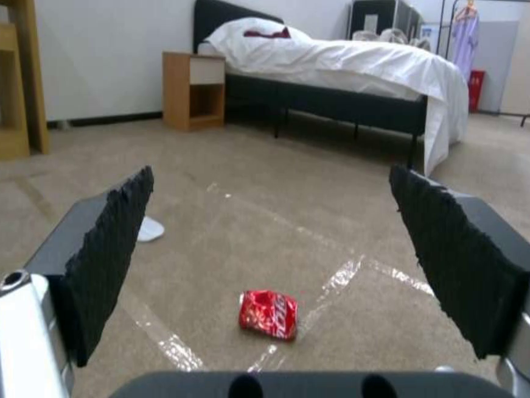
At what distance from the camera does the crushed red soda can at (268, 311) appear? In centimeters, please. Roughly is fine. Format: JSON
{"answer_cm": 67}
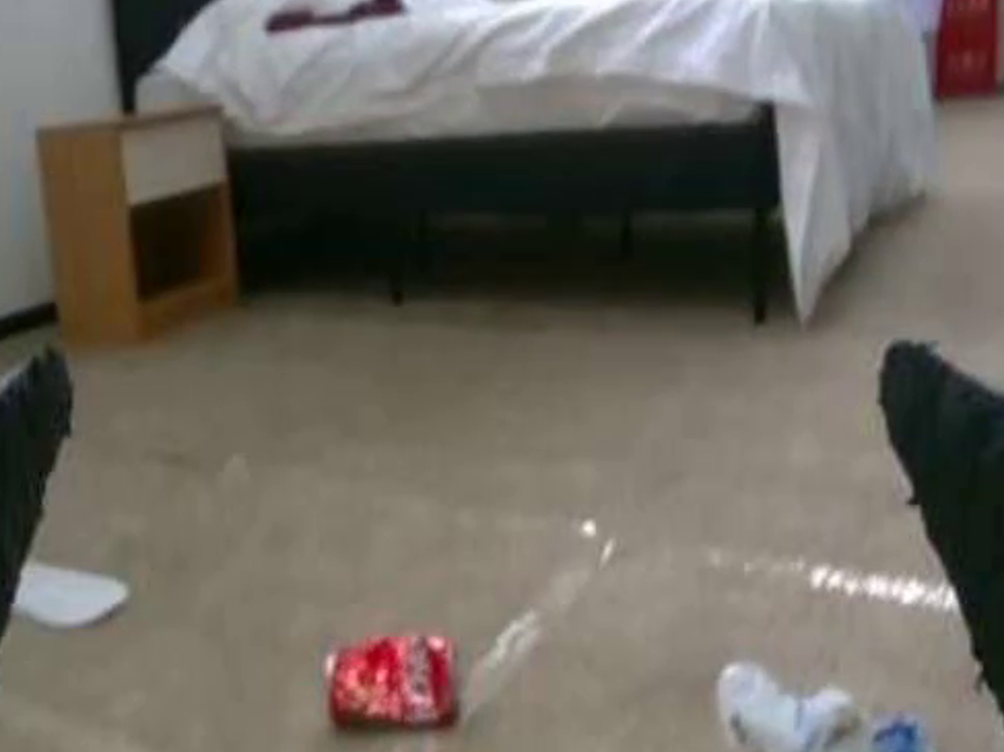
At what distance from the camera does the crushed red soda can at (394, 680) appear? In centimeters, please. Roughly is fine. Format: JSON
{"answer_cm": 102}
